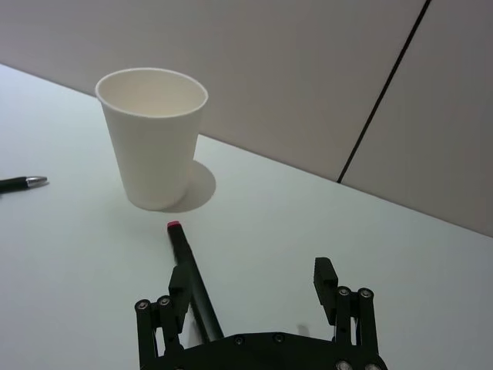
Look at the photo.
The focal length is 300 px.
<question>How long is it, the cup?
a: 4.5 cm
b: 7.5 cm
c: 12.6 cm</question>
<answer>c</answer>
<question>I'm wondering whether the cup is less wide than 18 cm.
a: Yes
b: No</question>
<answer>a</answer>
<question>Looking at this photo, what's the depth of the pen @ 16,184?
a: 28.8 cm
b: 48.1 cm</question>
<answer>a</answer>
